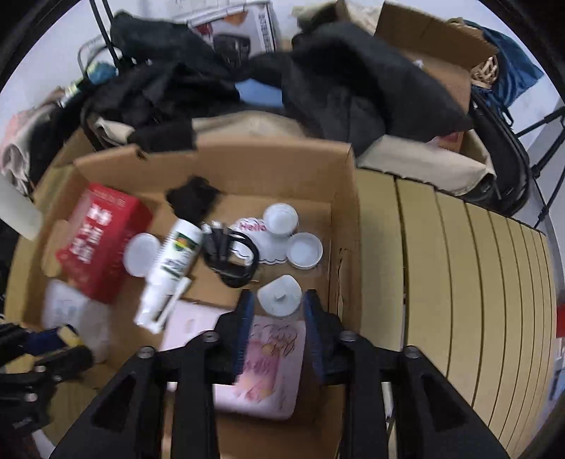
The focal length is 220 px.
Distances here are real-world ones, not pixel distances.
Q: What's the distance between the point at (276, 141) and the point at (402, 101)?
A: 0.136 m
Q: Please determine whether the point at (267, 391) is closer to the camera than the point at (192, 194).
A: Yes
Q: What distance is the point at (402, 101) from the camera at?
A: 0.153 m
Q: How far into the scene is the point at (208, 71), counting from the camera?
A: 0.370 m
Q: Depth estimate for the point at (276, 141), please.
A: 0.148 m
